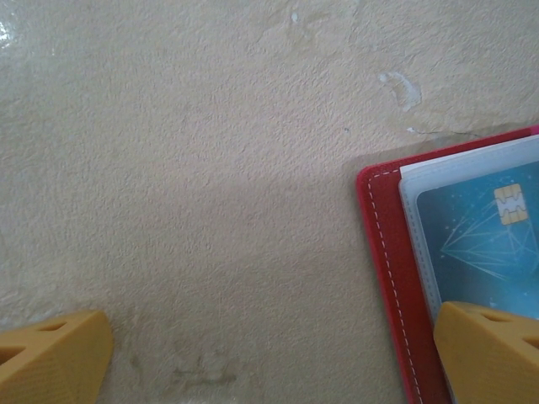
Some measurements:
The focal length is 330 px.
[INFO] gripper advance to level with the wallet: 2 centimeters
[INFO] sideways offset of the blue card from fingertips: 6 centimeters right
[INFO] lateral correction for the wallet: 3 centimeters right
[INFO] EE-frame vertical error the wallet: 3 centimeters up
